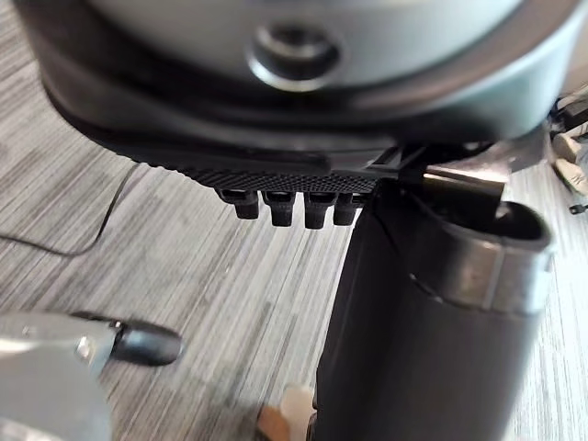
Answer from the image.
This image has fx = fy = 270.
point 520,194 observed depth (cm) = 123
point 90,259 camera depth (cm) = 53
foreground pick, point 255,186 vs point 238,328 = point 255,186
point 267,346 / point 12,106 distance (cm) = 75
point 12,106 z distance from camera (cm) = 56
